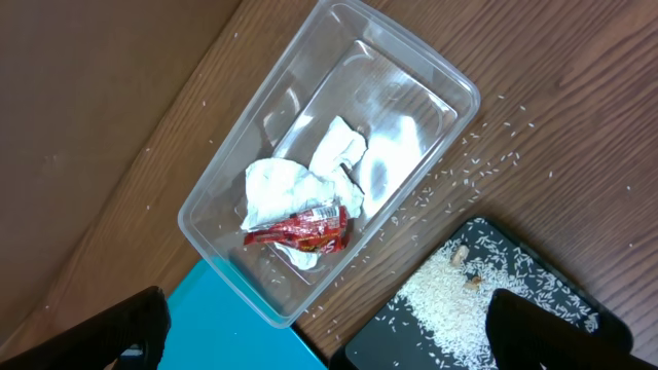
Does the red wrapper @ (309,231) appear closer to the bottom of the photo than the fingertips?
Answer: no
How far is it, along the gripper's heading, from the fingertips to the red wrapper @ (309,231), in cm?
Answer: 28.1 centimeters
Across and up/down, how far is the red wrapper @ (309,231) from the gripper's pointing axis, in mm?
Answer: left: 22 millimeters, then down: 156 millimeters
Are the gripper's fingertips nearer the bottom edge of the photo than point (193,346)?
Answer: no
